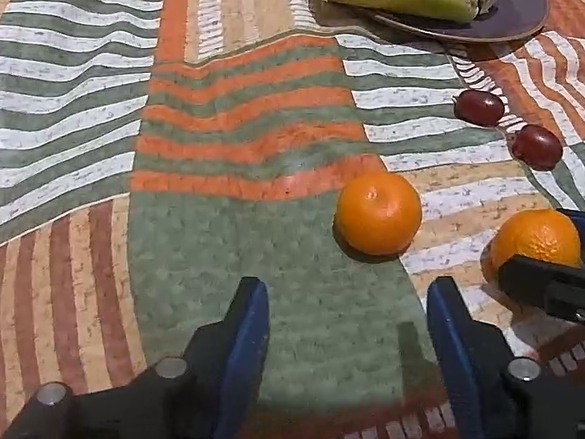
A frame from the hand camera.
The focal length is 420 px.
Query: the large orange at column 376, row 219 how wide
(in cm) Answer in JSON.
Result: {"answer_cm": 3.4}
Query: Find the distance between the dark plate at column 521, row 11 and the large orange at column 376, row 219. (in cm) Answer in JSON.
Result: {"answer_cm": 24.3}
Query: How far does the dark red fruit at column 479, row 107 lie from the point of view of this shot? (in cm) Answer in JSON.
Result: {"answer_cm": 22.5}
